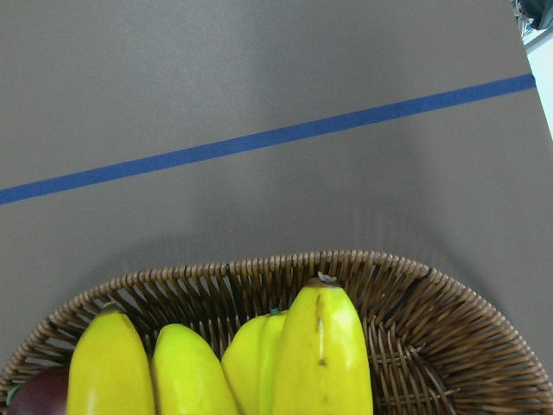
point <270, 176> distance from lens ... 10 in
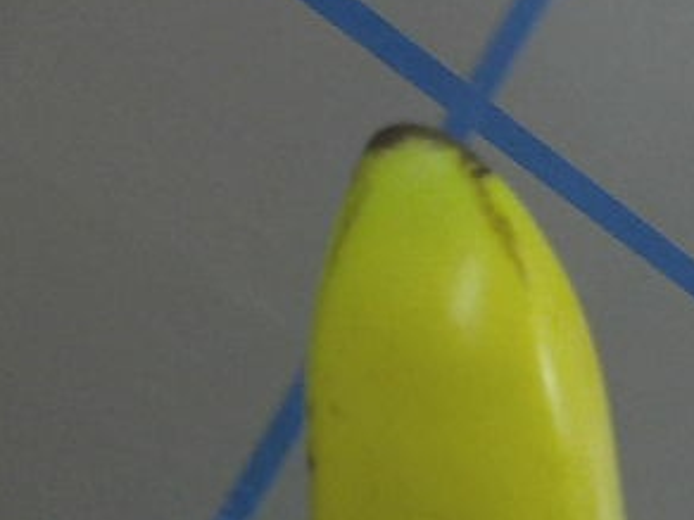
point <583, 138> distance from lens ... 12 in
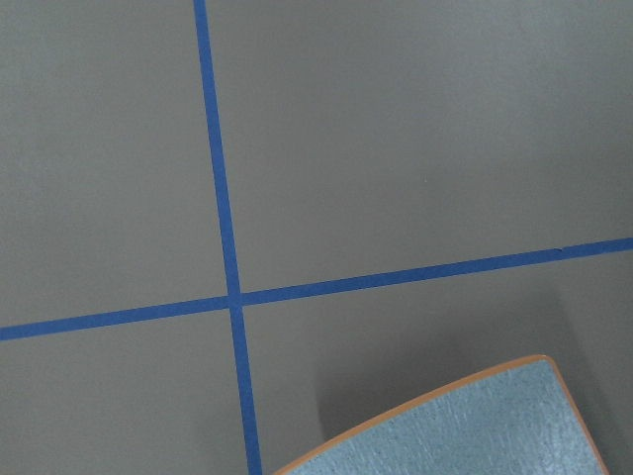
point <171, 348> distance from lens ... 14 in
